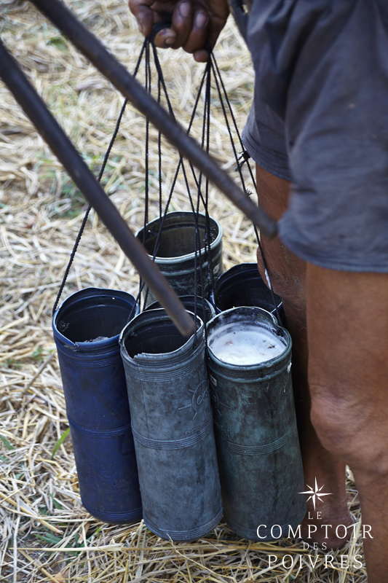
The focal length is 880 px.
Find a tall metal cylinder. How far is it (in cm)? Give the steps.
Position in the image: (98, 401)
Edges: (87, 290), (111, 522)
Apparent size = sqrt((111 - 87)**2 + (522 - 290)**2) = 233 px
Actual size ~ 29.2 cm
Distance = focal length * actual size / apparent size = 880 * 29.2 / 233 = 110.3 cm
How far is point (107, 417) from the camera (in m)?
1.079
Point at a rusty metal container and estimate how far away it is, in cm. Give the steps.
Position in the image: (172, 428)
Edges: (155, 310), (188, 539)
Apparent size = sqrt((188 - 155)**2 + (539 - 310)**2) = 231 px
Actual size ~ 27.1 cm
Distance = focal length * actual size / apparent size = 880 * 27.1 / 231 = 103.2 cm
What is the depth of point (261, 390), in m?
1.014
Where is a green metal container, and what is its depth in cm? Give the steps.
Position in the image: (257, 436)
Edges: (244, 307), (266, 538)
Apparent size = sqrt((266 - 244)**2 + (538 - 307)**2) = 232 px
Actual size ~ 27.8 cm
Distance = focal length * actual size / apparent size = 880 * 27.8 / 232 = 105.4 cm
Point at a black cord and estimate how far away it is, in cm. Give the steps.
Position in the image: (98, 178)
Edges: (52, 312), (144, 43)
Apparent size = sqrt((144 - 52)**2 + (312 - 43)**2) = 284 px
Actual size ~ 34.0 cm
Distance = focal length * actual size / apparent size = 880 * 34.0 / 284 = 105.4 cm
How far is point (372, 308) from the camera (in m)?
0.852
